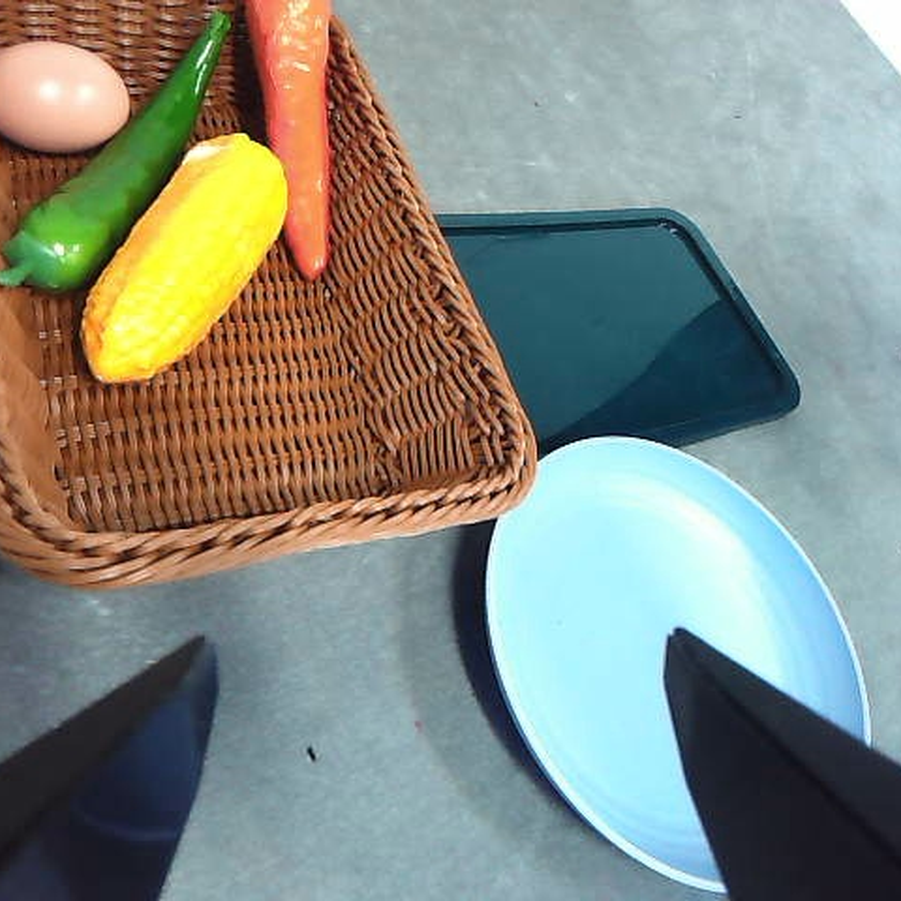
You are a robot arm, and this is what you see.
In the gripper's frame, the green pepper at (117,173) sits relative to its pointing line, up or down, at 5.5 cm up.
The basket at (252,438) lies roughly 24.2 cm from the fingertips.
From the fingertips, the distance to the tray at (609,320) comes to 40.6 cm.
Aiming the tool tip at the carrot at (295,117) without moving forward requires 6.8 cm left and 7.7 cm up.
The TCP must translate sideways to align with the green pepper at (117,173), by 13.4 cm left.
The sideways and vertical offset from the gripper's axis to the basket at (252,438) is 8.0 cm left and 4.6 cm down.
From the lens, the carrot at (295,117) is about 38.7 cm away.
